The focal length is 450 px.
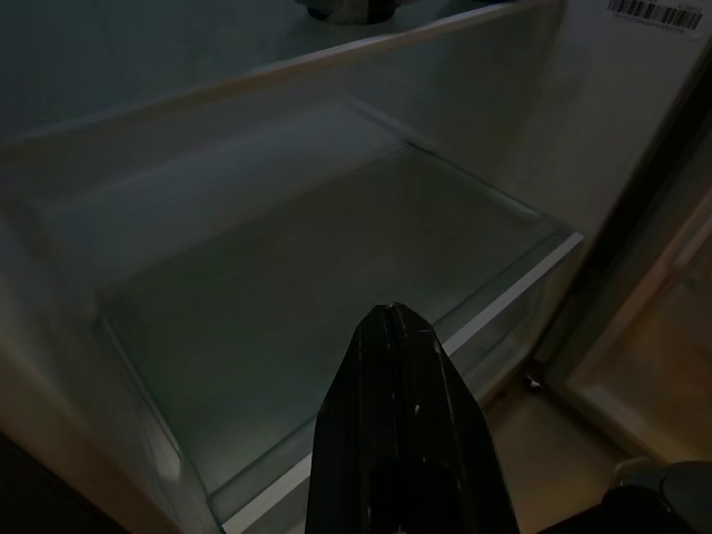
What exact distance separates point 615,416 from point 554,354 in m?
0.102

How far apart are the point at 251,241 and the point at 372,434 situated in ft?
1.327

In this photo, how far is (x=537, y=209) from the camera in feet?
1.649

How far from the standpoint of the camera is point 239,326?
1.265 feet

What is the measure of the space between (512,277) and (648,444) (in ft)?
1.015

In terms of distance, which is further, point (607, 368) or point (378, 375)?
point (607, 368)

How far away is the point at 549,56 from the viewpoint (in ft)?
1.358

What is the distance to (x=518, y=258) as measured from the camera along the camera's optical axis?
456 millimetres

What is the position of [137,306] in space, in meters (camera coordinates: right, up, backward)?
(-0.193, -0.032, -0.389)

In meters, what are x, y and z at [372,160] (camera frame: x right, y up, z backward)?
(0.018, 0.138, -0.562)

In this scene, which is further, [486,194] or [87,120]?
[486,194]

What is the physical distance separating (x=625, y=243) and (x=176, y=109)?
0.442 metres

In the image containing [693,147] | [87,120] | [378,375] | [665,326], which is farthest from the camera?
[665,326]

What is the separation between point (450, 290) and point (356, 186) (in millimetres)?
179

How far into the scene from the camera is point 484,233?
1.585ft

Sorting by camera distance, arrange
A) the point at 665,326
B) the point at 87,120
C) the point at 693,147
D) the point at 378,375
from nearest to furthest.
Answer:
the point at 378,375, the point at 87,120, the point at 693,147, the point at 665,326

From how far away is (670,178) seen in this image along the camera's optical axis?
15.62 inches

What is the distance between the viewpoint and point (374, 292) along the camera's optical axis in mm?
422

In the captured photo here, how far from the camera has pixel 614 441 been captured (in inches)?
23.19

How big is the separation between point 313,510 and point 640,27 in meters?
0.440

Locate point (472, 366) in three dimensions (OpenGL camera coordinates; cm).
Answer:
(14.0, -11.7, -54.3)

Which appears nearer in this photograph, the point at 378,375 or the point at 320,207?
the point at 378,375

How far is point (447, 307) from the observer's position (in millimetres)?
411
